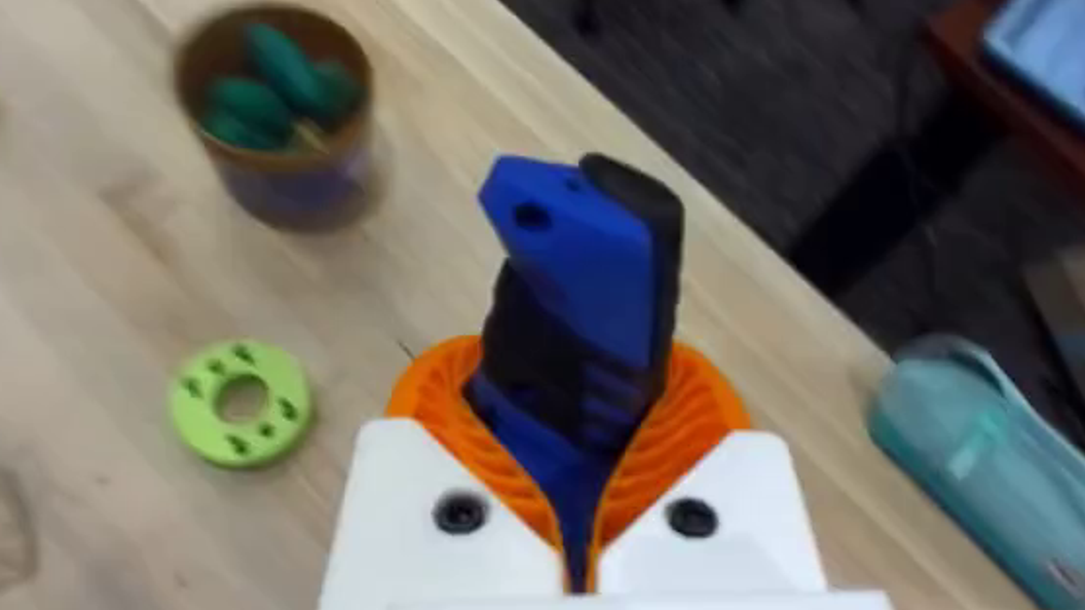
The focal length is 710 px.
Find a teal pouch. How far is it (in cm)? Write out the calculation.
Location: (1035, 501)
Endpoints: (969, 532), (1063, 438)
Size in the image = sqrt((1063 - 969)**2 + (532 - 438)**2) = 133 px
Actual size ~ 10.8 cm
Distance from the camera = focal length * actual size / size in the image = 710 * 10.8 / 133 = 57.7 cm
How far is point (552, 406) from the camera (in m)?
0.18
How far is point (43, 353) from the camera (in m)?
0.50
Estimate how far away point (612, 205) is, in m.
0.17
